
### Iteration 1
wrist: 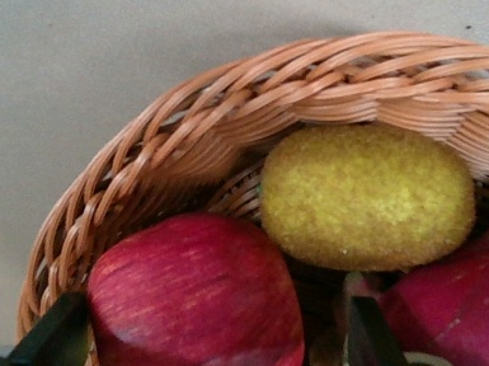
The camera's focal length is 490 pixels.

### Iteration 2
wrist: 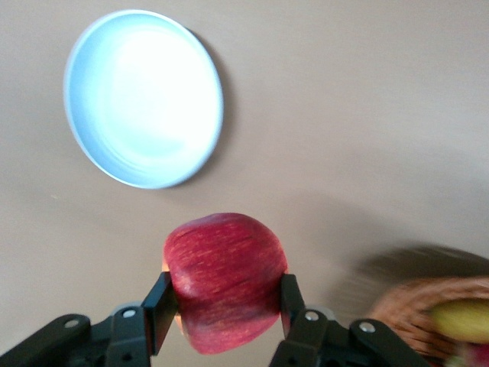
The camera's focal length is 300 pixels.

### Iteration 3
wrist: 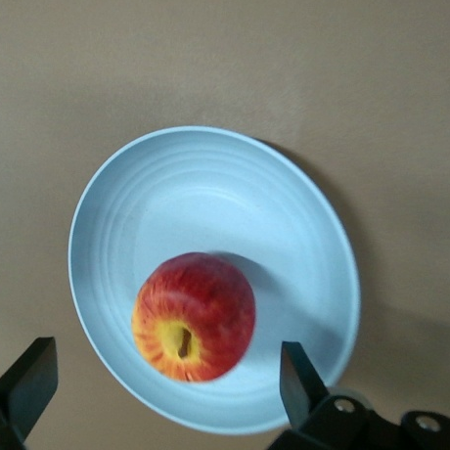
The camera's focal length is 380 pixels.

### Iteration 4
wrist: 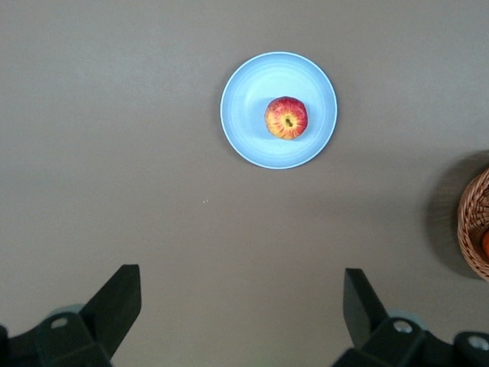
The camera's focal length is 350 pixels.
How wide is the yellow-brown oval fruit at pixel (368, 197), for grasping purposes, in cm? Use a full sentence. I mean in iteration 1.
For the yellow-brown oval fruit at pixel (368, 197), the width is 4.4 centimeters.
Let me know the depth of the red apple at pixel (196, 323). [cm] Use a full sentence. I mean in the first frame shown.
From where the picture was taken, the red apple at pixel (196, 323) is about 13.5 centimeters away.
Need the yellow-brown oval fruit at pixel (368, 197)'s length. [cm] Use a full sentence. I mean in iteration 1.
The estimated length of the yellow-brown oval fruit at pixel (368, 197) is 6.3 centimeters.
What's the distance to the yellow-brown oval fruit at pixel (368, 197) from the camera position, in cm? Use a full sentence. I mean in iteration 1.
The yellow-brown oval fruit at pixel (368, 197) has a depth from the camera of 13.9 centimeters.
